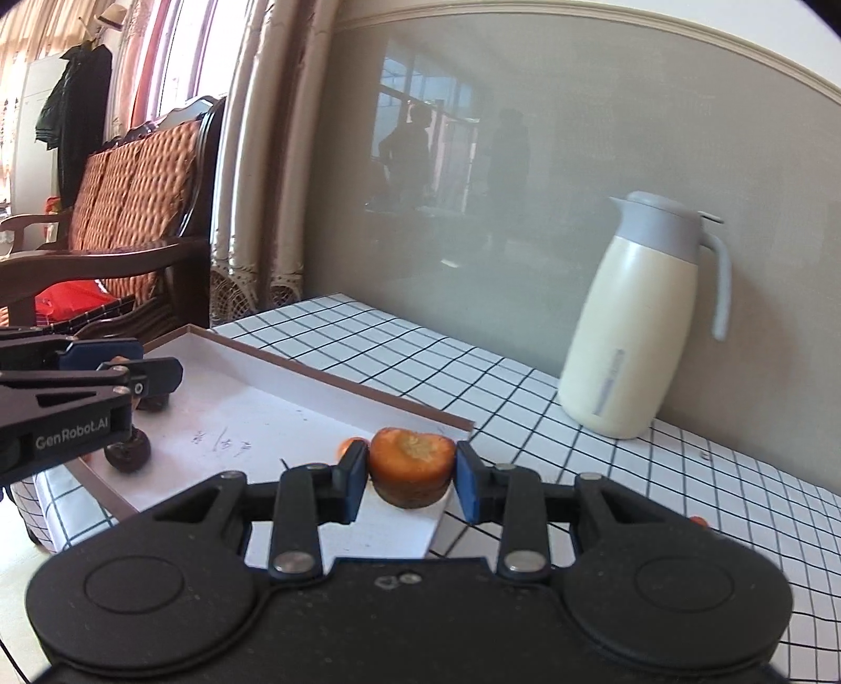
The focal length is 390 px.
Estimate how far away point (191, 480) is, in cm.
26.1
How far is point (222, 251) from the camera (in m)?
0.671
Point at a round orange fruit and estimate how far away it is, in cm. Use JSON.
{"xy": [411, 466], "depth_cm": 12.6}
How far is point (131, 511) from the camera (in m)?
0.175
